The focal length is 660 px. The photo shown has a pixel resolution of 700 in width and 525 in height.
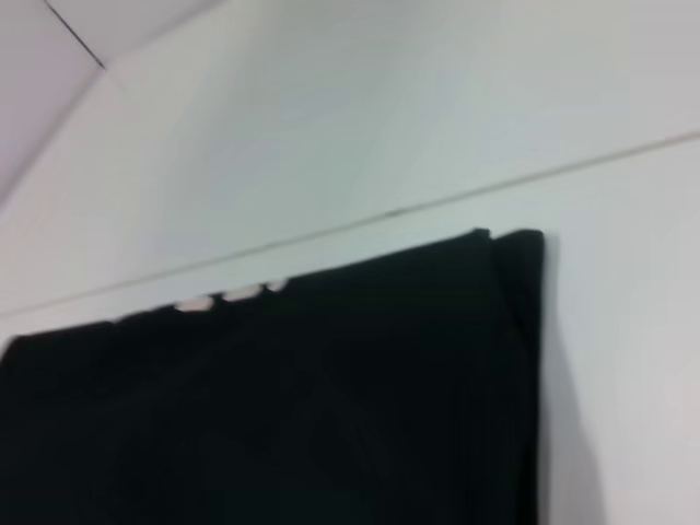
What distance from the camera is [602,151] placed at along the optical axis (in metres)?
0.40

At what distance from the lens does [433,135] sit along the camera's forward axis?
505mm

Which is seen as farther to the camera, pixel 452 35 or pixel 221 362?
pixel 452 35

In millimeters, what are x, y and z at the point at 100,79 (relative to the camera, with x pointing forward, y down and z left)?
(1169, -324, 448)

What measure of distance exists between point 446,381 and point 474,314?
0.04 metres

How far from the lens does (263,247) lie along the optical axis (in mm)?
529

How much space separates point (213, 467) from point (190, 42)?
81.1 centimetres

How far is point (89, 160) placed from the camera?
0.91 m

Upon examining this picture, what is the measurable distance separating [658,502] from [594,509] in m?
0.02

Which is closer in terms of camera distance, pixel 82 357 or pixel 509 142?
pixel 509 142

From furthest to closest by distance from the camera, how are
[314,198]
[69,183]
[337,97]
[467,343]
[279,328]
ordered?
[69,183] → [337,97] → [314,198] → [279,328] → [467,343]

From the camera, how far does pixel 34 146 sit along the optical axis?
105.5 centimetres

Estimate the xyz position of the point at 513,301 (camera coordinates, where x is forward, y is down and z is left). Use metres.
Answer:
(0.351, 0.019, -0.083)

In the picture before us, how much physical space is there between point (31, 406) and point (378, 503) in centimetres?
36.2

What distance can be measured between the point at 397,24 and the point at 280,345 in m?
0.39

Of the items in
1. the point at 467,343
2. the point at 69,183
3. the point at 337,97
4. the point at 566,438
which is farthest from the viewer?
the point at 69,183

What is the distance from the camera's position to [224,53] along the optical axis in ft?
2.98

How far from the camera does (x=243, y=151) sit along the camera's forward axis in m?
0.67

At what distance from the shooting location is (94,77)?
116.9 cm

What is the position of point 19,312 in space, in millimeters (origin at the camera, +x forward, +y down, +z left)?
(697, 50, 351)

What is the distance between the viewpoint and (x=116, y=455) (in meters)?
0.45

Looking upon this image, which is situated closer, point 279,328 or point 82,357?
point 279,328

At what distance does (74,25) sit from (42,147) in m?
0.23
